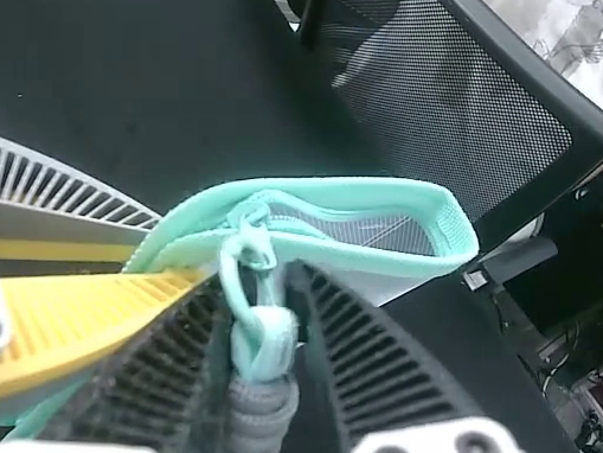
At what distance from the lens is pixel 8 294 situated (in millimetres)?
114

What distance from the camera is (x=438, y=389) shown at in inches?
3.68

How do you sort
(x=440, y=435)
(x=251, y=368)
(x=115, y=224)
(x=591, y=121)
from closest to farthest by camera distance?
(x=440, y=435) → (x=251, y=368) → (x=115, y=224) → (x=591, y=121)

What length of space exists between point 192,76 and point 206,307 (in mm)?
430

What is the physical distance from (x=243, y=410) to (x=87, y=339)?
0.127ft

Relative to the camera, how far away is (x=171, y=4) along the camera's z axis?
1.808 ft

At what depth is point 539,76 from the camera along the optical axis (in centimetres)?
56.3

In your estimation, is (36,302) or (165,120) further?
(165,120)

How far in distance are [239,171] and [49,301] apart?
0.35m

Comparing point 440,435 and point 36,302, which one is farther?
point 36,302

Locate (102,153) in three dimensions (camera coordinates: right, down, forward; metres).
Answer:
(-0.149, -0.055, 0.404)

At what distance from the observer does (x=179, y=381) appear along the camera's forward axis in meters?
0.09

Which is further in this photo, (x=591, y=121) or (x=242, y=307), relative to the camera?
(x=591, y=121)

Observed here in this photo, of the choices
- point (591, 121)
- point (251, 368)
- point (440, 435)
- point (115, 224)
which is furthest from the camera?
point (591, 121)

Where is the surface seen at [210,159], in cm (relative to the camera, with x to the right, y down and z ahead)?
(-7.7, -5.7, 45.4)

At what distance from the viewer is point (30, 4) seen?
0.46 meters

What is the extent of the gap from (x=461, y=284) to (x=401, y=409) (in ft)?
1.47

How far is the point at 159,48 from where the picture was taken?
0.50 m

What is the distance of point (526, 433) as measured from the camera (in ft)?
1.47

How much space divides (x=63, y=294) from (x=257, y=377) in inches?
1.99

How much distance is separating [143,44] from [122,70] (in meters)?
0.05

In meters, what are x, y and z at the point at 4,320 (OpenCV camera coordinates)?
(-0.054, 0.017, 0.100)

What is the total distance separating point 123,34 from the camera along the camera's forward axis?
1.610ft
